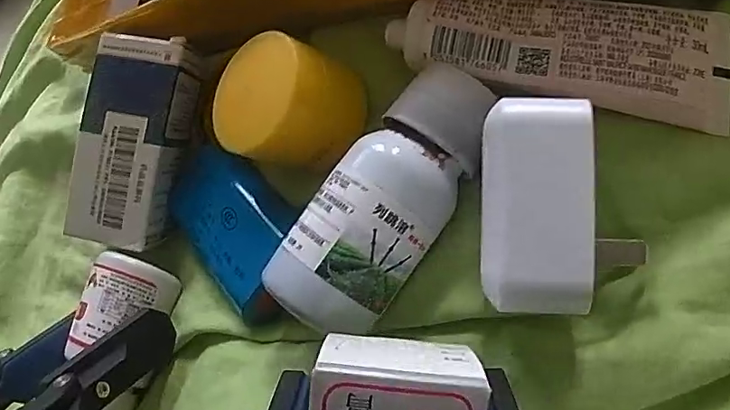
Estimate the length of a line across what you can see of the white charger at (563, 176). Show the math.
Physical size ≈ 4.7 cm
Endpoints: (563, 98), (563, 313)
Size in pixels = 313 - 98 = 215 px
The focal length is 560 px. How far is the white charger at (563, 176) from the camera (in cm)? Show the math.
Distance from the camera = focal length * physical size / size in pixels = 560 * 4.7 / 215 = 12.2 cm
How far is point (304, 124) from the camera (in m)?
0.154
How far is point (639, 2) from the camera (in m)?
0.140
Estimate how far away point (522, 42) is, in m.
0.148
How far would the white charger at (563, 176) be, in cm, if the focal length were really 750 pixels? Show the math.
Distance from the camera = focal length * physical size / size in pixels = 750 * 4.7 / 215 = 16.4 cm
